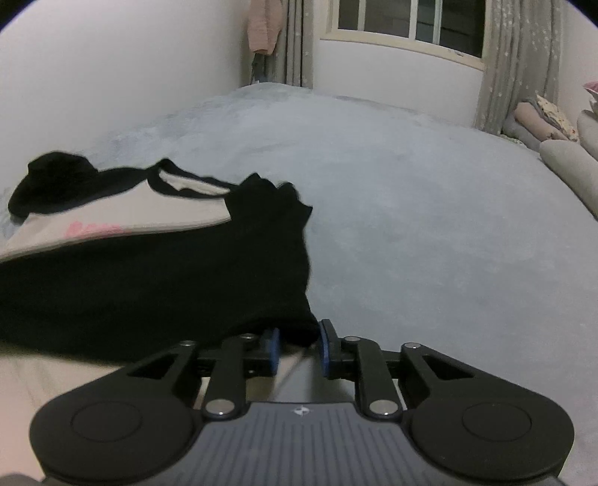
[INFO] camera range to pixel [121, 94]: 1.07 meters.
[INFO] depth of pixel [205, 305]: 0.15 meters.
[INFO] camera-nearest of pixel [407, 363] and pixel [501, 247]: Pixel [407, 363].
[INFO] farther from lens, pixel [492, 141] or pixel [199, 67]: Pixel [199, 67].
[INFO] distance camera to pixel [351, 84]: 2.00 meters.
